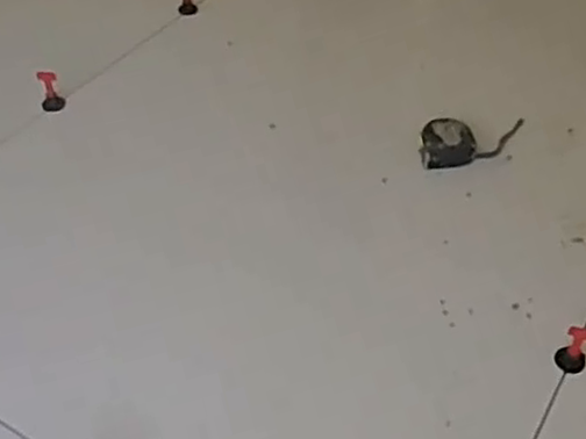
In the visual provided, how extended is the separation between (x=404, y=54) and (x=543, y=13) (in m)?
0.264

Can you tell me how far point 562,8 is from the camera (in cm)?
129.1

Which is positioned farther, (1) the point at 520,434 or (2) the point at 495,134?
(2) the point at 495,134

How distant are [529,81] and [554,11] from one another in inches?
8.61

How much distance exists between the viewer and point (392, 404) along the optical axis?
78.0 cm

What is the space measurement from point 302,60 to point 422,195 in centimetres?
33.3

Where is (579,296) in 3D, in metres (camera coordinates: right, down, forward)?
(0.322, 0.087, 0.882)

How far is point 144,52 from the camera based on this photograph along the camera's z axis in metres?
1.253

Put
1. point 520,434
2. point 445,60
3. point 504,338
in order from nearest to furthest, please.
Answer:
1. point 520,434
2. point 504,338
3. point 445,60

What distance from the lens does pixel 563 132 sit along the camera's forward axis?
1085 mm

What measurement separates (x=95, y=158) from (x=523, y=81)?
0.609 metres

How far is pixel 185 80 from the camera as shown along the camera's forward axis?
3.898ft

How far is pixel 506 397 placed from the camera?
2.583 ft

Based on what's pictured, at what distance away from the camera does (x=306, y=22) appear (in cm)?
127.6

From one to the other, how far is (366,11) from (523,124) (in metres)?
0.328

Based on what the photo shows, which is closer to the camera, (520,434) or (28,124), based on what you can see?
(520,434)

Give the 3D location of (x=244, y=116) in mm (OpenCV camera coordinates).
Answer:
(-67, -144, 1119)

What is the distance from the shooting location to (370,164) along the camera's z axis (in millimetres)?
1034

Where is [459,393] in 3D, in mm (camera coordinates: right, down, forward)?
(167, 174, 790)

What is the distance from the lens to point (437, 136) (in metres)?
1.026

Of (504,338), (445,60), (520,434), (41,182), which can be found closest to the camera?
(520,434)

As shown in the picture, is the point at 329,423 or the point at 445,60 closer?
the point at 329,423

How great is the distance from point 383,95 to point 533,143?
0.219 metres
